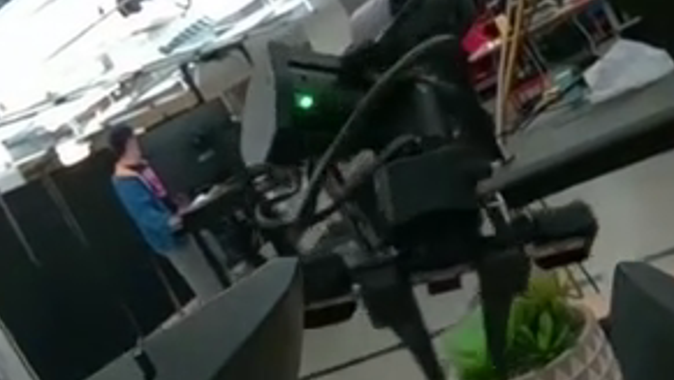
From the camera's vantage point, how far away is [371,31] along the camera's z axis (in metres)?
0.449

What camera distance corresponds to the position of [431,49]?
1.492 feet

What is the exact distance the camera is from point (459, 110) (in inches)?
17.42

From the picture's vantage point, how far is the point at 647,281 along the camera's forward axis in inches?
3.71

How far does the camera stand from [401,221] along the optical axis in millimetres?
393

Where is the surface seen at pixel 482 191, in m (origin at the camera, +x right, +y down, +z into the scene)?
(0.079, 0.000, 0.401)

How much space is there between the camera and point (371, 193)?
423 mm

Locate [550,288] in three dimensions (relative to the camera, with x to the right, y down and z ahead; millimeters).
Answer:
(188, 86, 652)

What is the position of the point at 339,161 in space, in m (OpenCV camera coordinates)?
(0.002, -0.017, 0.445)

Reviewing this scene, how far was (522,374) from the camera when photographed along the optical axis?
2.048 feet

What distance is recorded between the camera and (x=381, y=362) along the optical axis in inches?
131.56

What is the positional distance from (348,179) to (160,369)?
36.7 cm

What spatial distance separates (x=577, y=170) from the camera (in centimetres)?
108.2
